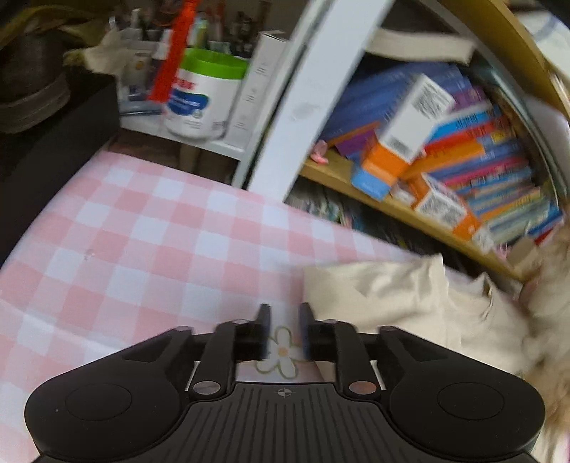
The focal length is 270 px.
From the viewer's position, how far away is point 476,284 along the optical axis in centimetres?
34.8

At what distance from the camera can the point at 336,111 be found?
0.28 metres

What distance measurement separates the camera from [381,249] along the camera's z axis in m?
0.29

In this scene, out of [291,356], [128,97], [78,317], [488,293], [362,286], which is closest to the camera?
[78,317]

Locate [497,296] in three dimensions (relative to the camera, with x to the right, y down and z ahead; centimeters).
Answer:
(39.0, 9.3, 37.1)

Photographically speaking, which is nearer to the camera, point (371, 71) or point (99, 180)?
point (99, 180)

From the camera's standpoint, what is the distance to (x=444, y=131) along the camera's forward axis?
0.927 feet

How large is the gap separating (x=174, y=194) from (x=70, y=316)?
13.5 cm

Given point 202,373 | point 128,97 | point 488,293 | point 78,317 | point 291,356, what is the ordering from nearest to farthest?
point 202,373 < point 78,317 < point 291,356 < point 128,97 < point 488,293

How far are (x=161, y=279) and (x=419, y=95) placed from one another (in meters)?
0.26

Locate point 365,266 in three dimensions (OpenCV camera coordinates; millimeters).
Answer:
(78, 20, 251)

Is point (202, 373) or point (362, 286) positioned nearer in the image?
point (202, 373)

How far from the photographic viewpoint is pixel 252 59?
0.23 metres

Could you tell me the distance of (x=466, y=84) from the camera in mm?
236

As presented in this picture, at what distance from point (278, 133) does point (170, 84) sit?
11.6cm

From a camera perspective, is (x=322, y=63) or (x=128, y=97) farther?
(x=128, y=97)

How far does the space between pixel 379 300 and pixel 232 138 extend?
240mm

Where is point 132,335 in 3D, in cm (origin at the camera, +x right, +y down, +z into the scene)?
(-8.7, 5.1, 12.9)

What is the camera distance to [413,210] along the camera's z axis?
0.31 metres

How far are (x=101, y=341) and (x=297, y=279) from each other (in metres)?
0.15

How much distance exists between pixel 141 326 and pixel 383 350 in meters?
0.13

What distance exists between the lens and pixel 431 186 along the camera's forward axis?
29.4cm

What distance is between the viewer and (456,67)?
225 millimetres
